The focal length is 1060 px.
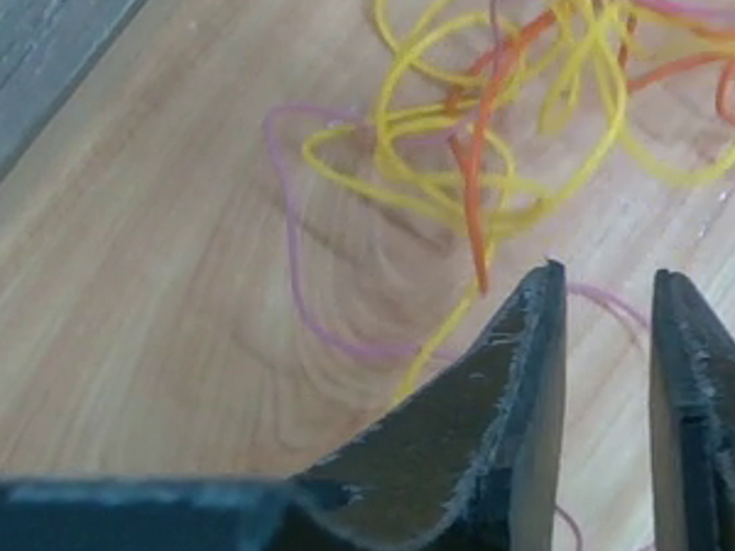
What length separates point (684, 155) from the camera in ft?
0.79

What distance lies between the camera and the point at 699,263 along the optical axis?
0.24 metres

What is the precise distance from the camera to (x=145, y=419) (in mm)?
225

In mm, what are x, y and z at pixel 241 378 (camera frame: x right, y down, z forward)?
(-24, 20, 227)

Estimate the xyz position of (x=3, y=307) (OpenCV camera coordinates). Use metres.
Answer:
(-0.067, 0.005, 0.223)

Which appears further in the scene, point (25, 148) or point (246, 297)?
point (246, 297)

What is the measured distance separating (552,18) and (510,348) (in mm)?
147

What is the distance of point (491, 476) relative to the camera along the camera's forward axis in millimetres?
81

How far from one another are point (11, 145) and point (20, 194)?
0.083 feet

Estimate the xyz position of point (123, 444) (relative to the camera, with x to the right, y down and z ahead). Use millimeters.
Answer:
(-45, 32, 224)

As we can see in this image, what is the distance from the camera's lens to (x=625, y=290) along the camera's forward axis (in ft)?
0.78

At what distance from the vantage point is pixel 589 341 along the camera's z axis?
9.24 inches

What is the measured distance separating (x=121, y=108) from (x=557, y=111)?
9.1cm

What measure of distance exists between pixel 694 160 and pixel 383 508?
7.35 inches

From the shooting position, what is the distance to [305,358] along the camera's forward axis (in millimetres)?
228

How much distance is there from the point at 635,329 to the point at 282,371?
77mm

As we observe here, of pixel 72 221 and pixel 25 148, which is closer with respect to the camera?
pixel 25 148

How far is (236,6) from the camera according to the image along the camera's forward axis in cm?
23.1

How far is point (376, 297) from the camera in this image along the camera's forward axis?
23.1 centimetres

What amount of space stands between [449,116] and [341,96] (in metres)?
0.02
